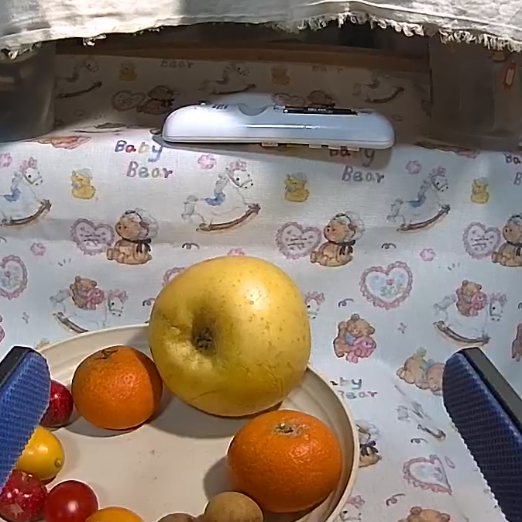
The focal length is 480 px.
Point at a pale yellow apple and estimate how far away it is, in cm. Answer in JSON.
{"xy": [228, 327], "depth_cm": 21.6}
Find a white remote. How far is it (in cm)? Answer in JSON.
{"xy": [248, 118], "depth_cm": 27.9}
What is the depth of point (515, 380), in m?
0.298
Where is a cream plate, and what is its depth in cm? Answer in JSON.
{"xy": [163, 468], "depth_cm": 20.9}
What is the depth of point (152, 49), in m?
0.398
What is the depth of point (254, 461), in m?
0.178
